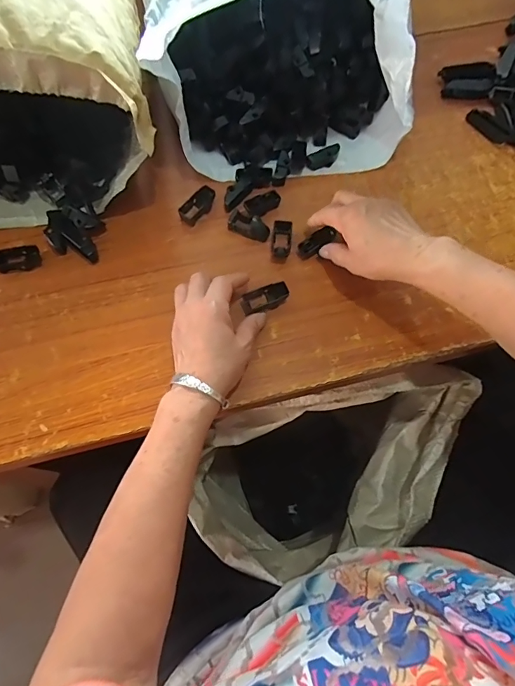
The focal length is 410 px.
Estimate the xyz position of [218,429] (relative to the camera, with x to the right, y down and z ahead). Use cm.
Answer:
(-5.1, 11.4, 54.5)

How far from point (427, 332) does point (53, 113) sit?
520mm

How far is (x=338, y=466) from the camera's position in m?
0.95

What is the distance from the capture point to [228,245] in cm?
50.6

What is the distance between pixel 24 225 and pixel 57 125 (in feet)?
0.44

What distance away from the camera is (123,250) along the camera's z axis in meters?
0.50

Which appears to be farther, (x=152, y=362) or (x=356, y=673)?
(x=152, y=362)

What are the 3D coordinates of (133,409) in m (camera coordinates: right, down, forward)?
(-0.128, 0.069, 0.429)

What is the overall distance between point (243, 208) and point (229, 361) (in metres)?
0.22

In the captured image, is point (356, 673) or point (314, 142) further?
point (314, 142)

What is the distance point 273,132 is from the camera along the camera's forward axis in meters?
0.54

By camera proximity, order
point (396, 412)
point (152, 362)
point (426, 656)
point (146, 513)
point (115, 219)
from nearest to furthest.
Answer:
1. point (426, 656)
2. point (146, 513)
3. point (152, 362)
4. point (115, 219)
5. point (396, 412)

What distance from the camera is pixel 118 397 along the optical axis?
432mm

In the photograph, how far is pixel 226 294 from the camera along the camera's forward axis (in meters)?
0.41

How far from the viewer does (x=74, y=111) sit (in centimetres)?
52.0

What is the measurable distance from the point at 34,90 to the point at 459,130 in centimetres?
52.4

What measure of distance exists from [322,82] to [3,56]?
375mm

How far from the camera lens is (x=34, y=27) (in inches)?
15.11

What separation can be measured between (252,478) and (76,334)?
0.52 metres

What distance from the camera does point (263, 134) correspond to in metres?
0.52

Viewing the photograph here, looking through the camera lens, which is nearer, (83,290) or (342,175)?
(83,290)

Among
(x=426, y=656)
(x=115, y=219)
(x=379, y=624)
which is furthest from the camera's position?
(x=115, y=219)

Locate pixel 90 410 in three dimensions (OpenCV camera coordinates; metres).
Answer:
(-0.173, 0.070, 0.428)
